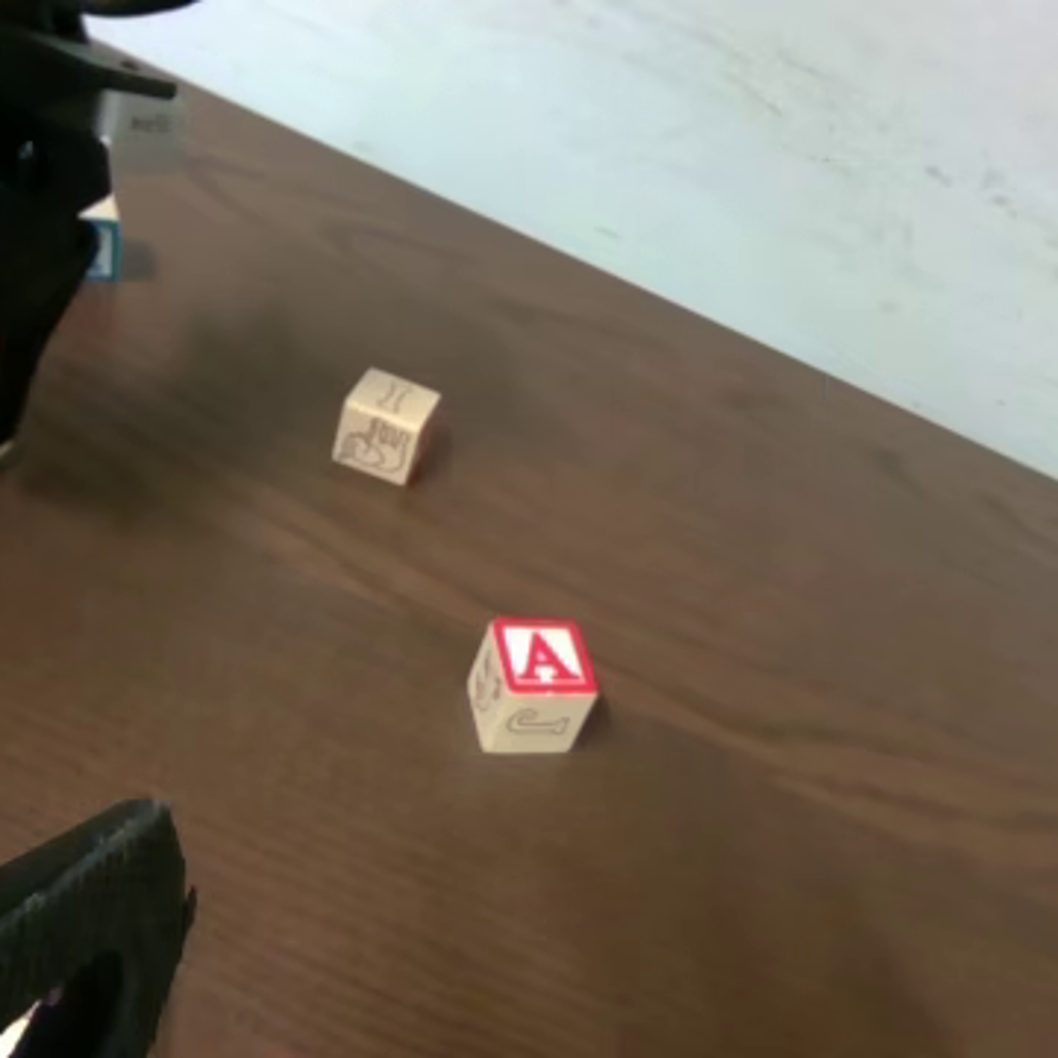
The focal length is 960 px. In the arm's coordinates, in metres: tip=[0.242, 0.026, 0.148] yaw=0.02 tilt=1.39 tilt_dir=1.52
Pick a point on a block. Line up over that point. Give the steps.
Block: at (533, 674)
Spot straight below the gripper: below the picture
Gap right in the picture ≈ 0.011 m
Gap up in the picture ≈ 0.151 m
Picture right, in the arm's axes = (cos(yaw), sin(yaw)) = (cos(0.02), sin(0.02)) = (1.000, 0.020)
Picture up, in the arm's axes = (-sin(yaw), cos(yaw)) = (-0.020, 1.000)
Move = gap right · picture right + gap up · picture up = 0.011 · (1.000, 0.020) + 0.151 · (-0.020, 1.000) = (0.008, 0.151) m
Target = tip + move = (0.242, 0.026) + (0.008, 0.151) = (0.250, 0.177) m
Length of the move = √(0.008² + 0.151²) = 0.151 m
Lined up before moving (within 0.02 m)? 0.151 ≥ 0.02, so no
